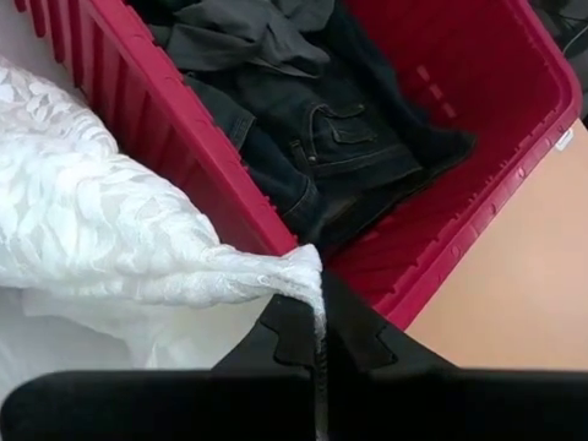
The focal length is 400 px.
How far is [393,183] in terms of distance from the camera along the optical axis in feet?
1.60

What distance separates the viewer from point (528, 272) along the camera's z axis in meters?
0.63

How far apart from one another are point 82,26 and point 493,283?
0.59m

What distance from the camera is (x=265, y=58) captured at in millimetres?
430

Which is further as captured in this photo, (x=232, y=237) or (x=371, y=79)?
(x=371, y=79)

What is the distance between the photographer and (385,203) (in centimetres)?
49.0

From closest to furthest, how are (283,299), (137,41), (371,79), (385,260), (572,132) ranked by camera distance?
(283,299)
(137,41)
(385,260)
(371,79)
(572,132)

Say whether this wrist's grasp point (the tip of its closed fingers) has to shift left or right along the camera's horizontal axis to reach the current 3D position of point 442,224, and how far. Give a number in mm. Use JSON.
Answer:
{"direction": "right", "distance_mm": 122}

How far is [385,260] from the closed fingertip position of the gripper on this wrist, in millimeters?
264

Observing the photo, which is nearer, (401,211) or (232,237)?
(232,237)

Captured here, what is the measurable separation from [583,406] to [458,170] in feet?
1.54

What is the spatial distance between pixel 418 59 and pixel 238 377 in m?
0.61

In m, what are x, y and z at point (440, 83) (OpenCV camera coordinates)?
(0.204, -0.191, 0.568)

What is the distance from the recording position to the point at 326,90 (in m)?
0.49

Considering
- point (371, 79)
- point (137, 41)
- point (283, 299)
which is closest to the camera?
point (283, 299)

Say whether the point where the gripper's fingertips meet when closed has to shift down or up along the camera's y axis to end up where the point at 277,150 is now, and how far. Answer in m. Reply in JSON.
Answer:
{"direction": "up", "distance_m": 0.085}

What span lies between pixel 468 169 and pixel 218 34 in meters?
0.30

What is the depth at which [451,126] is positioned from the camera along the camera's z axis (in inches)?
23.41

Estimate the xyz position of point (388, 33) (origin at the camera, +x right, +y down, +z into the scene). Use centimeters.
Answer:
(13.4, -26.6, 57.4)

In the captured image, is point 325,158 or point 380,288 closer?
point 380,288

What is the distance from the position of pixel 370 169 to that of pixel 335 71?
139 mm

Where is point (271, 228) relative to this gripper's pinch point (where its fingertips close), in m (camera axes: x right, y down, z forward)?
(-0.020, -0.014, 0.145)

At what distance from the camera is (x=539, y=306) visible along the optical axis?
2.026 ft

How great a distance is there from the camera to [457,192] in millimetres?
403

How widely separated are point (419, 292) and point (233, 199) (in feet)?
0.50

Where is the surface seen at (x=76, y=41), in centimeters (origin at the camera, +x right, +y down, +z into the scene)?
(-19.5, -16.1, 34.5)

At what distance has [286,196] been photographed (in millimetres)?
359
